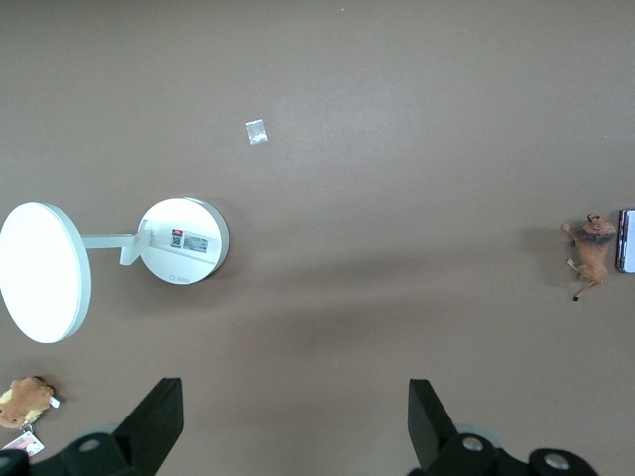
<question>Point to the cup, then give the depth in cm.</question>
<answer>not in this picture</answer>
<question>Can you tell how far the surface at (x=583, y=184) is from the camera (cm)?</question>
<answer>51.5 centimeters</answer>
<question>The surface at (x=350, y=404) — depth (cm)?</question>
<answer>57.5 centimeters</answer>
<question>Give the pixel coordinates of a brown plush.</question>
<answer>(x=25, y=399)</answer>
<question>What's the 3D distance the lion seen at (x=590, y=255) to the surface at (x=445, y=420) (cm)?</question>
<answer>47.4 centimeters</answer>
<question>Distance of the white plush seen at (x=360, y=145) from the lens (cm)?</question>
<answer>white plush not visible</answer>
